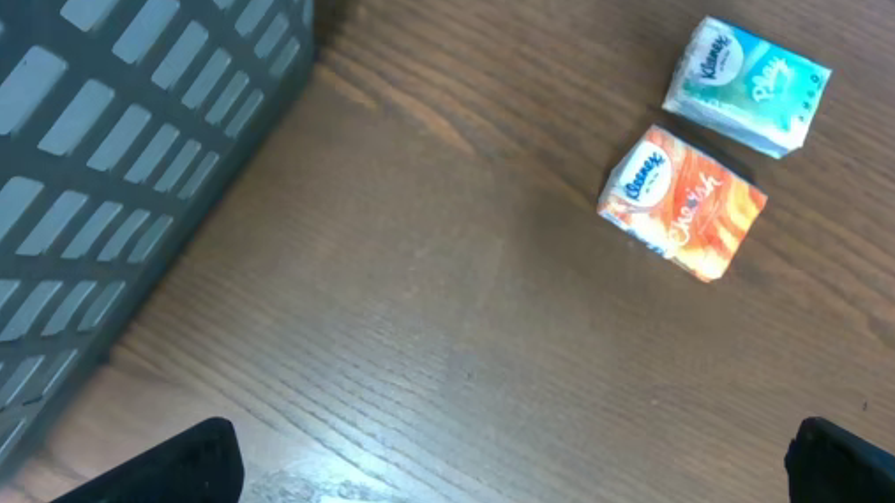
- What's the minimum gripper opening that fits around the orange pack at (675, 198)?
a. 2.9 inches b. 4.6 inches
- a
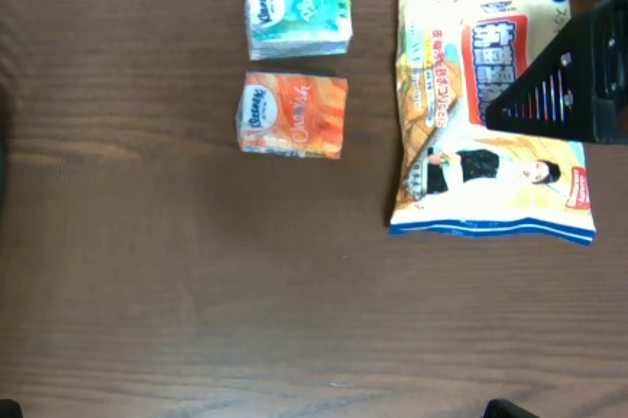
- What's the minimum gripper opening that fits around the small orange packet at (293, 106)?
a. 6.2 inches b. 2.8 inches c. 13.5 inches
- b
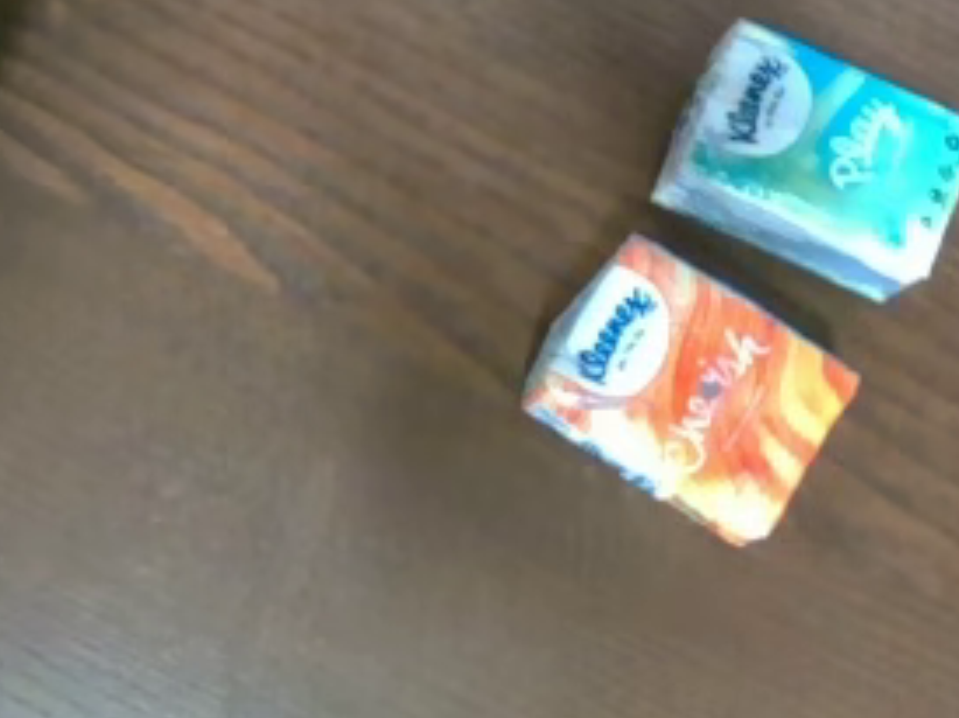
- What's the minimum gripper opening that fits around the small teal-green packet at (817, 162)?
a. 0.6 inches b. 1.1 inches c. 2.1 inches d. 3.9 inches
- c
